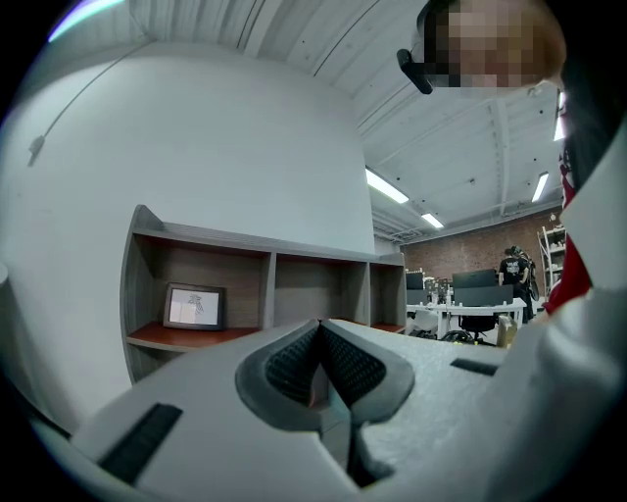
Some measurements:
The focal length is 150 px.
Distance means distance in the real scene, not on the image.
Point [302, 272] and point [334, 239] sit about 20.1 centimeters from each other.
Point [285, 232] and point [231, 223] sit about 17.3 centimeters from each other.
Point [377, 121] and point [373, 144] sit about 35.1 centimeters from each other.
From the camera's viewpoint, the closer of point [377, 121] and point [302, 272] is point [302, 272].
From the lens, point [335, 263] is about 49.4 centimeters away.
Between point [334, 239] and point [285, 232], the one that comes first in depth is point [285, 232].
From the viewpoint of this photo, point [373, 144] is 159.6 centimeters away.
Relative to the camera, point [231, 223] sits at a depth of 40.2 centimeters.
